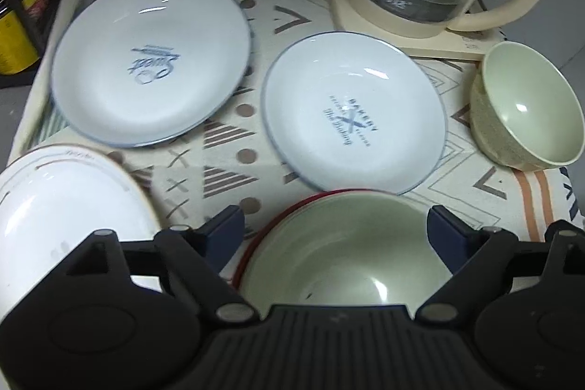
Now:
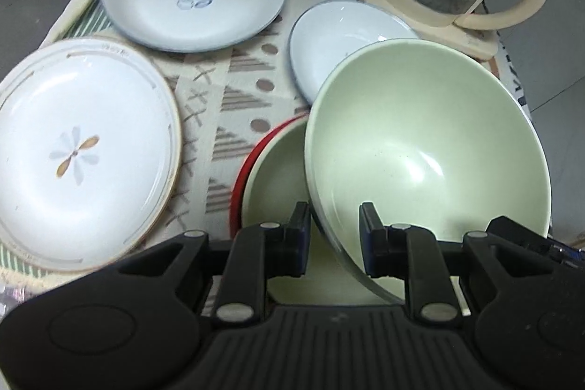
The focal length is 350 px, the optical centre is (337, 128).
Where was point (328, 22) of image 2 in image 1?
[304, 65]
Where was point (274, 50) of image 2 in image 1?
[250, 111]
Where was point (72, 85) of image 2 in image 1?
[48, 198]
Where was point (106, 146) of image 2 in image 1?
hidden
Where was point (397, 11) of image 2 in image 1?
[381, 31]
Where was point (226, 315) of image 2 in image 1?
on the gripper
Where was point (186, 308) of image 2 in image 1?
on the gripper
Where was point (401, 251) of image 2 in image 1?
on the gripper
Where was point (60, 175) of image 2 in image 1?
hidden
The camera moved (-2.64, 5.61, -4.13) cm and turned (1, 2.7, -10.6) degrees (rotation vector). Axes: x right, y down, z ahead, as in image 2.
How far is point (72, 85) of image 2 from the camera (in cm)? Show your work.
In image 1: (48, 198)
Lens distortion: too large to triangulate
Estimated depth ~ 24.9 cm
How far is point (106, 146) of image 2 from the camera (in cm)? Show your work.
In image 1: hidden, so can't triangulate
Estimated depth ~ 25.0 cm
